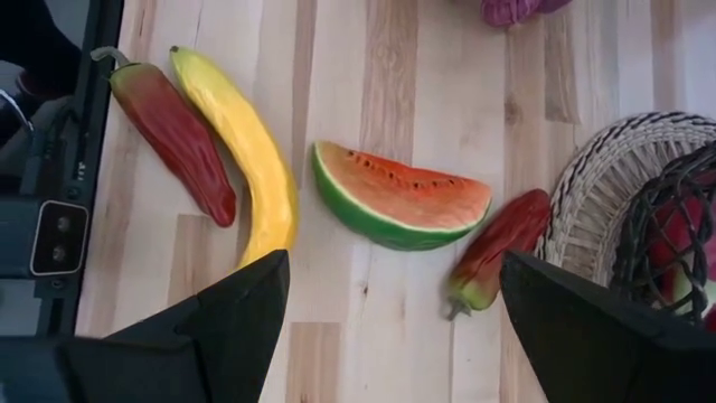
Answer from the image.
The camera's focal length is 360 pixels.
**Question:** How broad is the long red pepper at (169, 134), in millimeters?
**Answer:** Somewhere near 37 mm.

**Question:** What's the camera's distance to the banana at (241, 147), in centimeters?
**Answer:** Close to 25 cm.

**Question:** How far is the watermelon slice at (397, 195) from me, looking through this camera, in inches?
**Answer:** It's about 11 in away.

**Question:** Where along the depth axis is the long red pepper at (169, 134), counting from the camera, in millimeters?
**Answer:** Estimated at 245 mm.

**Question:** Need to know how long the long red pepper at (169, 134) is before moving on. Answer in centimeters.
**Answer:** It's 16 cm long.

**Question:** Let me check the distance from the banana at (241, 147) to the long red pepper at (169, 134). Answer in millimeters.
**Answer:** 49 mm or so.

